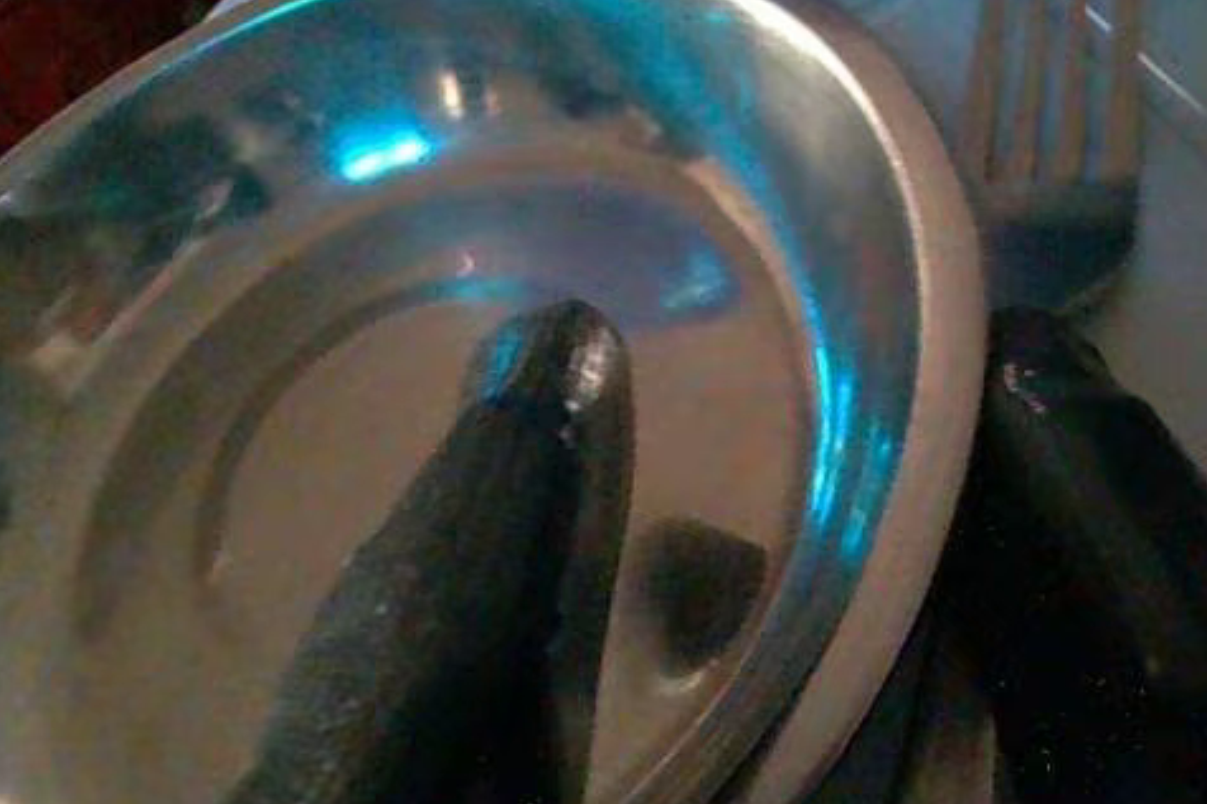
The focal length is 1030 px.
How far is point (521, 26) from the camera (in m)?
0.151
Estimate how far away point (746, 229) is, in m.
0.138
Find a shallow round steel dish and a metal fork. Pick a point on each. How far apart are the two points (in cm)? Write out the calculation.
Shallow round steel dish: pixel (183, 333), depth ~ 16.1 cm
Metal fork: pixel (1045, 148), depth ~ 12.1 cm
Difference across the image ~ 12.5 cm
Depth difference = 16.1 - 12.1 = 4.0 cm
Total distance = sqrt(difference across the image**2 + depth difference**2) = sqrt(12.5**2 + 4.0**2) = 13.1 cm
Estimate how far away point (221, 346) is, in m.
0.161
